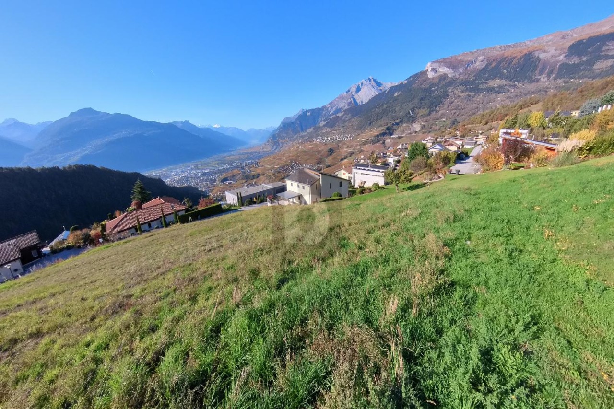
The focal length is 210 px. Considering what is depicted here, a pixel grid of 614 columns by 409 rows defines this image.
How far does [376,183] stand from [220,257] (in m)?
39.8

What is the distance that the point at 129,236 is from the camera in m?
30.0

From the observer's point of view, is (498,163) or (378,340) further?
(498,163)

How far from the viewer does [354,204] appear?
58.9 feet

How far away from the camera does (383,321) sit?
12.3 ft

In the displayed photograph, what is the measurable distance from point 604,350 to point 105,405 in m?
6.87

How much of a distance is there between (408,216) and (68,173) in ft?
310

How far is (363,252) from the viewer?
666cm

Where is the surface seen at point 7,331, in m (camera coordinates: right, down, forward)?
(-7.21, 3.05, 5.11)

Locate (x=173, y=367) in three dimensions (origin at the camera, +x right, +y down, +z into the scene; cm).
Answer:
(-193, 235, 306)

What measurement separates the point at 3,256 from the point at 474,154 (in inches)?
3243

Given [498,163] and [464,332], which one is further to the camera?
[498,163]

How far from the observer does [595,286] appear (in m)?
4.19

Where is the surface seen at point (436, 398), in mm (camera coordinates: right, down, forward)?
(1645, 2472, 2703)

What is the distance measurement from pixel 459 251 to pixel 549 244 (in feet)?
7.45

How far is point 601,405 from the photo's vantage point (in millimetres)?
2459

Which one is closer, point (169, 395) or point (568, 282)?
point (169, 395)

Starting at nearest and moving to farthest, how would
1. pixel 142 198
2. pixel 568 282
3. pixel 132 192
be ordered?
pixel 568 282, pixel 142 198, pixel 132 192

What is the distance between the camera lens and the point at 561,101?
76.4 metres

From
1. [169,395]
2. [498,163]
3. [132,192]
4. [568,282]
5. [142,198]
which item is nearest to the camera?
[169,395]

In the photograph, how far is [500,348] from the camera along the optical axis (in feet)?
10.3

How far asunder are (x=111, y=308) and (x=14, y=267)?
36.0 m

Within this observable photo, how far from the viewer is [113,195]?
67.7 m
